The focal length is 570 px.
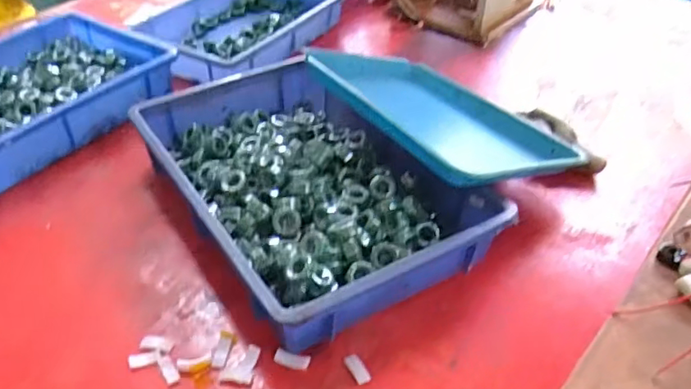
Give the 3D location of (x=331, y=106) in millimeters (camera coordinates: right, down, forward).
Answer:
(-24, -129, 861)

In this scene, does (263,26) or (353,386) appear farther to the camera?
(263,26)

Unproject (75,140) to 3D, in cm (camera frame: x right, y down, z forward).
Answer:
(-39.0, -7.7, 79.9)

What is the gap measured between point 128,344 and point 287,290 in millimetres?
171

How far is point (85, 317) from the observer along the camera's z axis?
57.5cm

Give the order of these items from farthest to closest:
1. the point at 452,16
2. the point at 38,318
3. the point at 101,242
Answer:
the point at 452,16 → the point at 101,242 → the point at 38,318

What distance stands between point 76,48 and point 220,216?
535mm

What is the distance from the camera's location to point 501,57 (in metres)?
1.10

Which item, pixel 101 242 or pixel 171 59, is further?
pixel 171 59

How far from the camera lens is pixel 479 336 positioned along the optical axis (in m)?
0.57

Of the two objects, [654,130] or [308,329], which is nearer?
[308,329]

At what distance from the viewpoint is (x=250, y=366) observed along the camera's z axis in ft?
1.75

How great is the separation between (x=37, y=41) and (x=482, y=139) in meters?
0.76

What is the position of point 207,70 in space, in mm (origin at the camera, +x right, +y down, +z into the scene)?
(-227, -199, 929)

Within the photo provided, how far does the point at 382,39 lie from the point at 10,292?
0.82 m

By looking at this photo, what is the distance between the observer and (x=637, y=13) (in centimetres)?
118.5

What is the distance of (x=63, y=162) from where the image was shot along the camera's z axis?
2.700ft

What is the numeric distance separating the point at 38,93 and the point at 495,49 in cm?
80.8

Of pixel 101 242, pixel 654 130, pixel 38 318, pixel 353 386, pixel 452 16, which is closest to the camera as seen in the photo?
pixel 353 386

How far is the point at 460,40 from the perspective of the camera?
3.777ft

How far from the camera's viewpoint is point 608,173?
0.81 meters

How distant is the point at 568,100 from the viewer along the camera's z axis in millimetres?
951

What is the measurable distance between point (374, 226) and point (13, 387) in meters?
0.40
